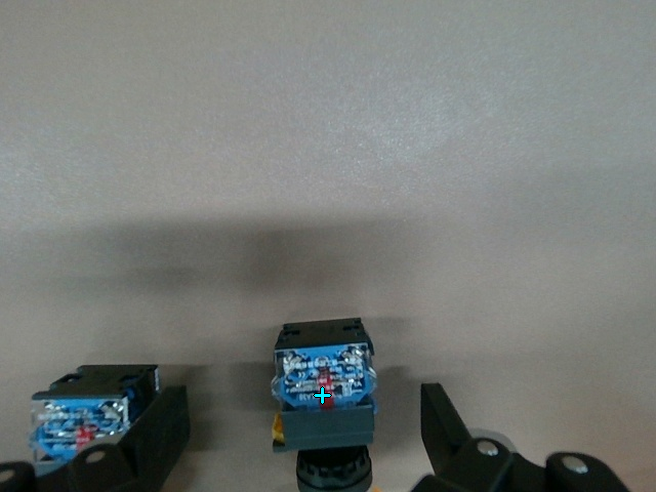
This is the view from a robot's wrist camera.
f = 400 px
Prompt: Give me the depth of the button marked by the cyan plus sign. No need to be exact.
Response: 0.14 m.

